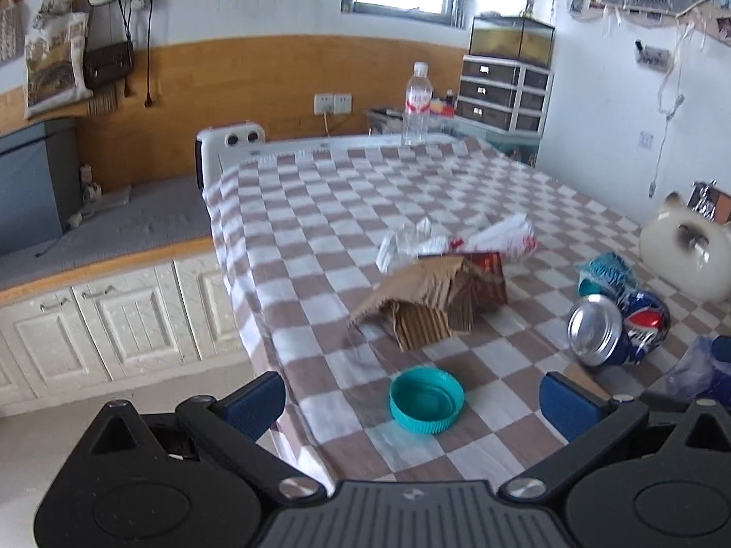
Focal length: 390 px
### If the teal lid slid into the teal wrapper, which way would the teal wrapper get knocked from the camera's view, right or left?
Right

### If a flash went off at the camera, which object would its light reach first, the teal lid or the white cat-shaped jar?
The teal lid

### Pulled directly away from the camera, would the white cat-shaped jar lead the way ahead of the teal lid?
Yes

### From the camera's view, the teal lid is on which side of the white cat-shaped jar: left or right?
Left

